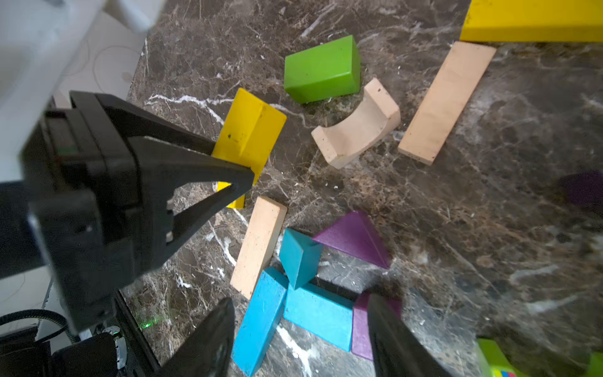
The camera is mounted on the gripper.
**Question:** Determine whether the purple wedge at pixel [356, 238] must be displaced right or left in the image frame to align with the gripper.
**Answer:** Left

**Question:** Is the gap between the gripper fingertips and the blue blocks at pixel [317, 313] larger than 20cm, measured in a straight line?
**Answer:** No

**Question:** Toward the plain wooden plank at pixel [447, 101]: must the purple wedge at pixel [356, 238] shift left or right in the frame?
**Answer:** Right

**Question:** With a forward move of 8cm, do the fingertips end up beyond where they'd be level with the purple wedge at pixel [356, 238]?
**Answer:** Yes

